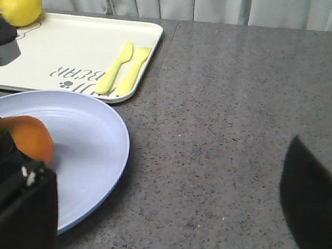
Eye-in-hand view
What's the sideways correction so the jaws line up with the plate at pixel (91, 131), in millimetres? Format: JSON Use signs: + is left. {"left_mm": 88}
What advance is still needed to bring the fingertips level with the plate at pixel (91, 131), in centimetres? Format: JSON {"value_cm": 28.5}
